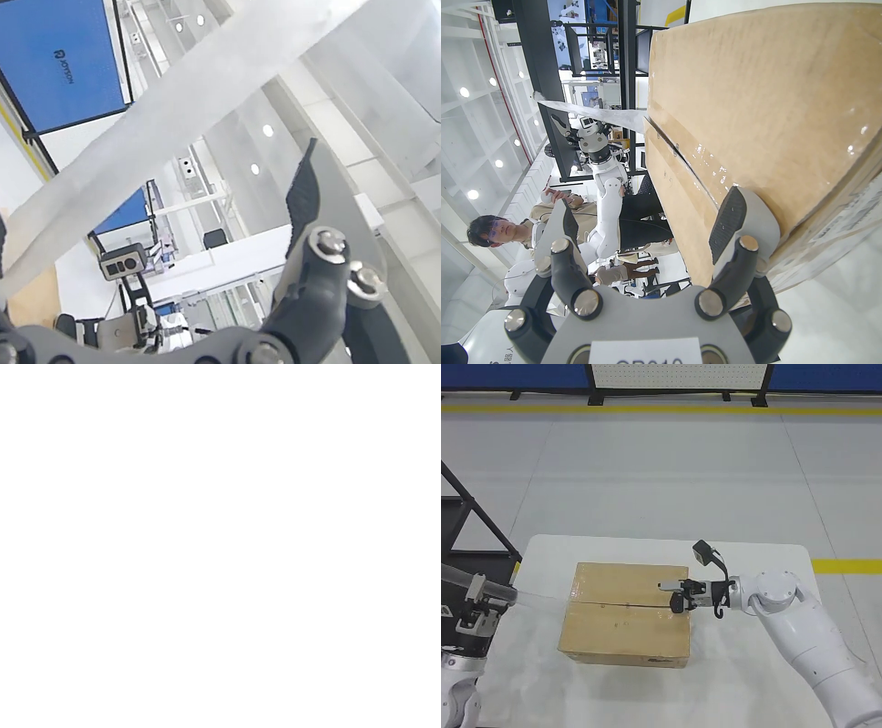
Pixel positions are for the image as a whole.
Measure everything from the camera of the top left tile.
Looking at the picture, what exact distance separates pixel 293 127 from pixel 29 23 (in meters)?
6.203

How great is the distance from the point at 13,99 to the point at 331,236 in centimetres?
314.7

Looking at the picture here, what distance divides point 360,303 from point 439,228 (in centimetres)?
703.7

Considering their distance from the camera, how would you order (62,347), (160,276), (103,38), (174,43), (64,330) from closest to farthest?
(62,347) < (64,330) < (103,38) < (160,276) < (174,43)

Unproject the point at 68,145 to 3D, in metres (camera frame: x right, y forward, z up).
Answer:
(-1.532, 3.409, 0.358)

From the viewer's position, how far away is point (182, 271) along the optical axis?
623.8 cm

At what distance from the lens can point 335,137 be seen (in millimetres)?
7327

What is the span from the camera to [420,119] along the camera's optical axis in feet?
19.190

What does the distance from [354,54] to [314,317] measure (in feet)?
22.780

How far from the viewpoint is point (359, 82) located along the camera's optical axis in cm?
653.5

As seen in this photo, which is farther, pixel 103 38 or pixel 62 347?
pixel 103 38

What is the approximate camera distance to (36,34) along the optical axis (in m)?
2.251

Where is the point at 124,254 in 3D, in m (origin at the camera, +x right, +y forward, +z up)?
(-0.141, 0.529, -0.109)

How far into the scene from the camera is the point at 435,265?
597.0 centimetres

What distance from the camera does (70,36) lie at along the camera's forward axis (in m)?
2.378

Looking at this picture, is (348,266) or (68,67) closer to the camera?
(348,266)

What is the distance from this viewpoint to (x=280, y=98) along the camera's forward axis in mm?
7664

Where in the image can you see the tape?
[244,29]
